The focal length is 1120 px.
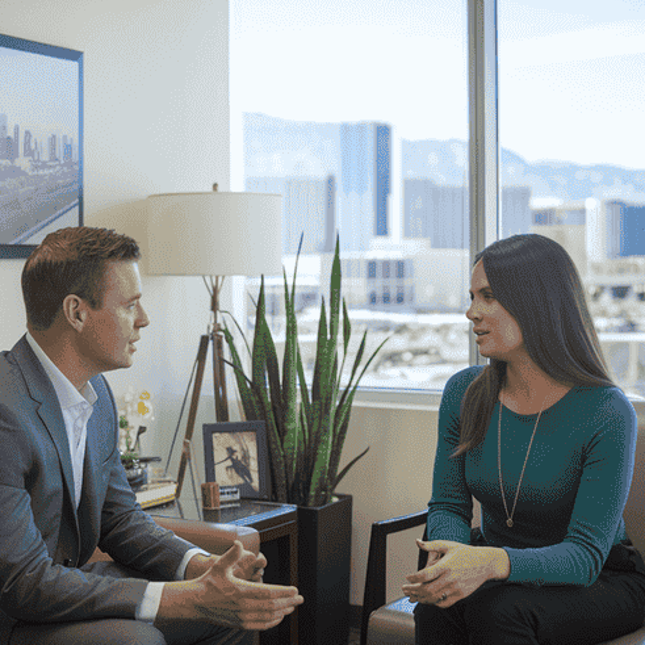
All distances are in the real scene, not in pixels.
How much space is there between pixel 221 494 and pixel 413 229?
1394mm

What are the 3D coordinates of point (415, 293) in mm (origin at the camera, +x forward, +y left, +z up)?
(4272, -352, 109)

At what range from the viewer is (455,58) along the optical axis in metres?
4.17

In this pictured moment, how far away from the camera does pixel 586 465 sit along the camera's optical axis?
2.53 m

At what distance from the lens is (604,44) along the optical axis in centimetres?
392

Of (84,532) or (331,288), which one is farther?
(331,288)

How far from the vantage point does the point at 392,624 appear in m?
2.75

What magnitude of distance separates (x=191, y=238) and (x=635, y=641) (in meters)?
1.89

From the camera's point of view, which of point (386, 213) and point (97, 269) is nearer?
point (97, 269)

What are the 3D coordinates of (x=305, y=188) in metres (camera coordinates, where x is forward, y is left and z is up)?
(4.52, 0.07, 0.54)

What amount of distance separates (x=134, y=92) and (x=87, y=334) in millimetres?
1786

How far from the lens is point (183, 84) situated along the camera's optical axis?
4226mm

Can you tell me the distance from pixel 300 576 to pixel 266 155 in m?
1.71

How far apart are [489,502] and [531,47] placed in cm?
198

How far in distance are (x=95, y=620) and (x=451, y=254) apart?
2.35 m

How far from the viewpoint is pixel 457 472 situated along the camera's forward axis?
2.80 metres

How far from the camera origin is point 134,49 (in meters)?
3.98

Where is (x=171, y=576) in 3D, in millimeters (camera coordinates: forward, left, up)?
(2575, 350, -588)

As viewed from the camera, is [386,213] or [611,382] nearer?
[611,382]

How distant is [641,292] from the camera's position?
3889 mm

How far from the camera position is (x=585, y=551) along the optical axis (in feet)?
8.08
